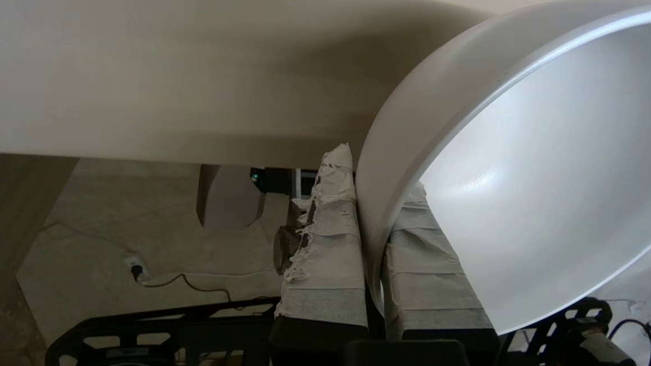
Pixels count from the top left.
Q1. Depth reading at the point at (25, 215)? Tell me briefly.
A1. 20.4 inches or so.

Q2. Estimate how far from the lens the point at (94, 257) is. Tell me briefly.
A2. Looks like 53.5 inches.

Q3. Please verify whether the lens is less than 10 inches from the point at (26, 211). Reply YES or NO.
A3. NO.

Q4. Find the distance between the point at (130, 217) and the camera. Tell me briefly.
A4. 50.4 inches or so.

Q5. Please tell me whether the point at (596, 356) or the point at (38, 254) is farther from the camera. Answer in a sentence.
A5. The more distant is the point at (38, 254).

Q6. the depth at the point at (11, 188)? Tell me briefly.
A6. Estimated at 18.5 inches.

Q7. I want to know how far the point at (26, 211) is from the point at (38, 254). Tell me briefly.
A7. roughly 38.8 inches

